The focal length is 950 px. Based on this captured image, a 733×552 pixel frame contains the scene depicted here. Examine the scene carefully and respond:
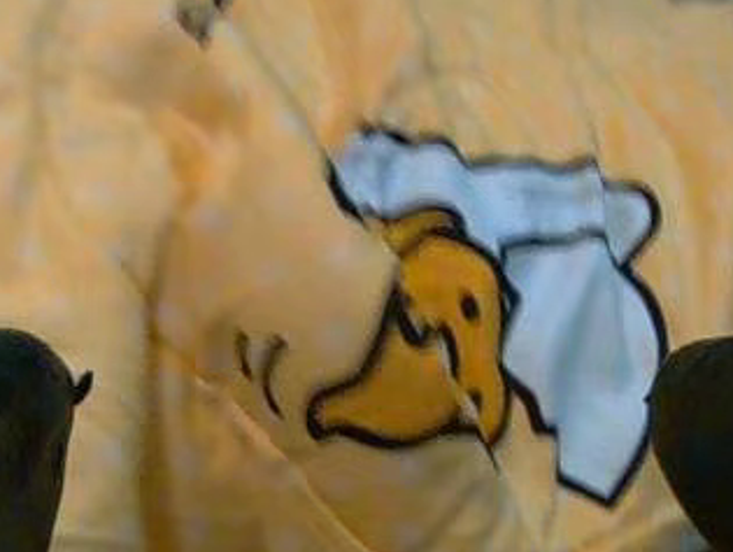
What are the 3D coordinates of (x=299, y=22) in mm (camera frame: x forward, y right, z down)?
(475, -35, -126)

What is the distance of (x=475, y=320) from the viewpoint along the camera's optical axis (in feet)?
1.282

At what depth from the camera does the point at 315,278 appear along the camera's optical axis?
12.01 inches

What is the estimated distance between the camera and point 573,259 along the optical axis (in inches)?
16.48

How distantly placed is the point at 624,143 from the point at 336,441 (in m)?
0.232

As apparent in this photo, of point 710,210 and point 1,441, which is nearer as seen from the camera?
point 1,441

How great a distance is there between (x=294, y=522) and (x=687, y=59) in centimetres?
34.0

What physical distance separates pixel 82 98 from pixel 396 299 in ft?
0.465

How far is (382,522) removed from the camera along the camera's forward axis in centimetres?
32.4

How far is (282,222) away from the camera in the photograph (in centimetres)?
31.1

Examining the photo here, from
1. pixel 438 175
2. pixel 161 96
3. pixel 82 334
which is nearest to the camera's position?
pixel 82 334

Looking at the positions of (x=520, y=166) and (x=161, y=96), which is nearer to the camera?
(x=161, y=96)

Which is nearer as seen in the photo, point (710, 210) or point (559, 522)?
point (559, 522)

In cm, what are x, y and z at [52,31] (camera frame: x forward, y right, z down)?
(35.5, -12.0, -9.3)

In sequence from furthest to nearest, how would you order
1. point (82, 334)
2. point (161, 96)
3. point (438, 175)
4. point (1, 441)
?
point (438, 175)
point (161, 96)
point (82, 334)
point (1, 441)

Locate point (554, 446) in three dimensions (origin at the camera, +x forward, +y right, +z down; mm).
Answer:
(392, 76, 70)

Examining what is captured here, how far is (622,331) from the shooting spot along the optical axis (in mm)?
415

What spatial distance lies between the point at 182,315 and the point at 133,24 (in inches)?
4.69

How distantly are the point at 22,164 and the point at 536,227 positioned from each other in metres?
0.215

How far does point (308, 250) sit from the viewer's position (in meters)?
0.307

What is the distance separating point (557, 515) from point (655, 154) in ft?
0.605

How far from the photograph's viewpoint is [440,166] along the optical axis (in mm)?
413

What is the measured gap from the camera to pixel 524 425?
0.391 m
